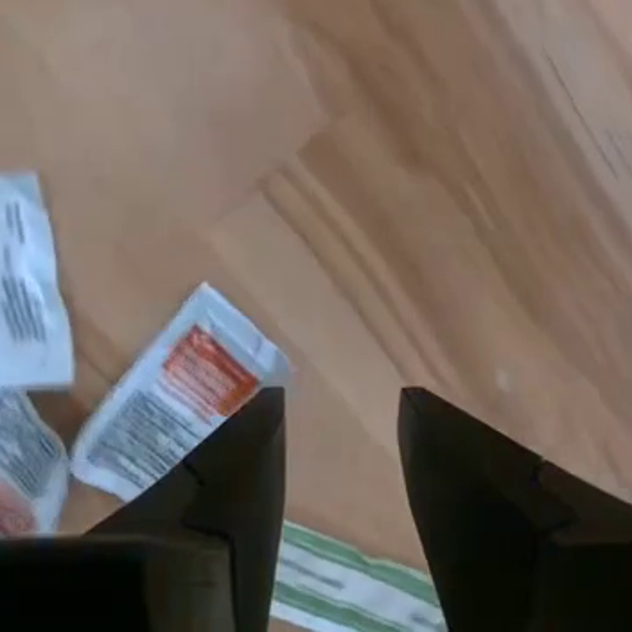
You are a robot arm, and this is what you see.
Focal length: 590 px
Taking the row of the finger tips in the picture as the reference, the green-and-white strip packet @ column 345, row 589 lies below it.
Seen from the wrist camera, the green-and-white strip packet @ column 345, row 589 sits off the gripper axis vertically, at 0.075 m down.
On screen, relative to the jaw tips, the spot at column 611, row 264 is higher.
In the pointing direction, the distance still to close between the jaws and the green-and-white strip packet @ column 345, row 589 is 0.029 m.
